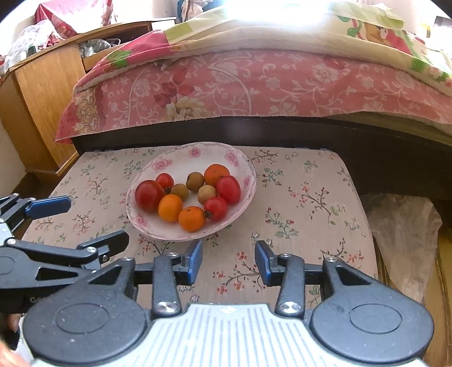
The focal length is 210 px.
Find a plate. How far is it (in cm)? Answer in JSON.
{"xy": [181, 161], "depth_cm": 33.8}
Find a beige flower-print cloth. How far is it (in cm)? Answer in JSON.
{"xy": [305, 208], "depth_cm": 26.1}
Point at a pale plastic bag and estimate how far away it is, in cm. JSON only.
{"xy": [405, 224], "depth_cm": 43.7}
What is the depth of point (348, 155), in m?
0.335
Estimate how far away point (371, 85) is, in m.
0.247
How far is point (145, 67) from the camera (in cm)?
32.4
